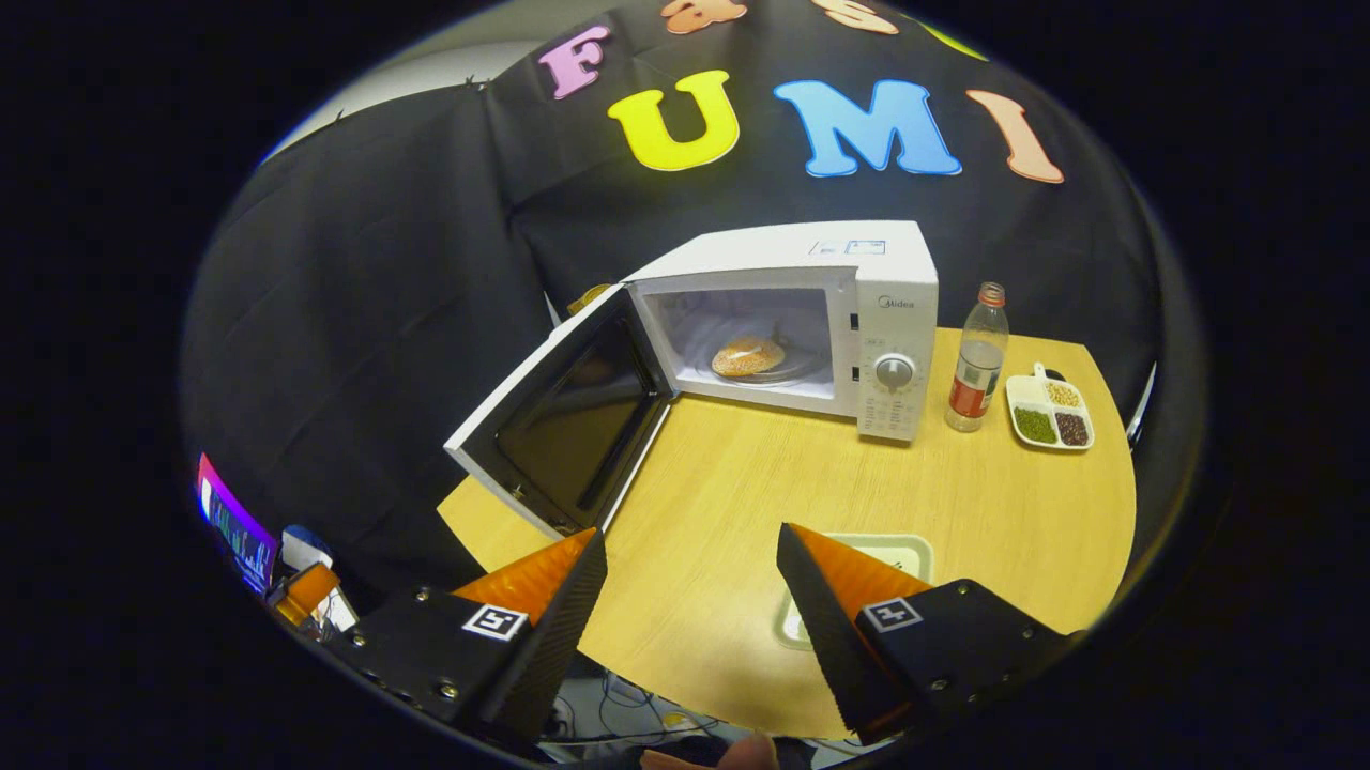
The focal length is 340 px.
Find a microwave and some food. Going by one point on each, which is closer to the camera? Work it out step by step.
Microwave: at (777, 317), depth ≈ 65.5 cm
Food: at (749, 354), depth ≈ 50.3 cm
Compare the depths: 50.3 < 65.5
Closer to the camera: food
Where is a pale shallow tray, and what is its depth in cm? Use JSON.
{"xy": [901, 549], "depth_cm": 27.2}
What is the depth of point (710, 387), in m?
0.556
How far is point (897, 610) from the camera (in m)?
0.062
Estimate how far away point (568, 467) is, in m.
0.376
